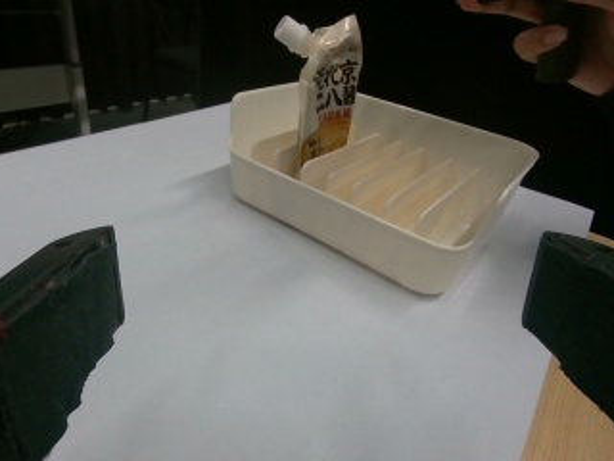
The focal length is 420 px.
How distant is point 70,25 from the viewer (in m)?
1.503

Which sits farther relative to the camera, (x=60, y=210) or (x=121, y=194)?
(x=121, y=194)

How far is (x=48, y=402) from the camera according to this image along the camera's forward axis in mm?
60

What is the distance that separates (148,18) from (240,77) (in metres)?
1.088

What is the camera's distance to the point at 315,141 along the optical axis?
1.128 ft

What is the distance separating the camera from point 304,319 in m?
0.274

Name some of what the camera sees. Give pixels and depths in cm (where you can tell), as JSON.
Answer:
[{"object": "cream rack", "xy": [453, 246]}, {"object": "pouch", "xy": [323, 81], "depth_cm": 32.3}]

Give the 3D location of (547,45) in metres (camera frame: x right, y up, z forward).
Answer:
(0.153, 0.118, 0.272)

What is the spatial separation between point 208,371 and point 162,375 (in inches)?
0.97

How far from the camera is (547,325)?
0.282 feet

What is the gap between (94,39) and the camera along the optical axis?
199.7 cm

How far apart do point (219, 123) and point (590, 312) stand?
0.543m

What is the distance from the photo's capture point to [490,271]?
0.351 meters

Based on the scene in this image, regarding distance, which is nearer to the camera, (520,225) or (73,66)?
(520,225)

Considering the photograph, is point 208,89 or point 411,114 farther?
point 208,89

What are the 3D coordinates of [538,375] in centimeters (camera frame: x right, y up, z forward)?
(14.2, -8.9, 26.3)

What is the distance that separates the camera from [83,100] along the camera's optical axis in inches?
65.60

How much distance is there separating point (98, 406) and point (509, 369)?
0.237 metres
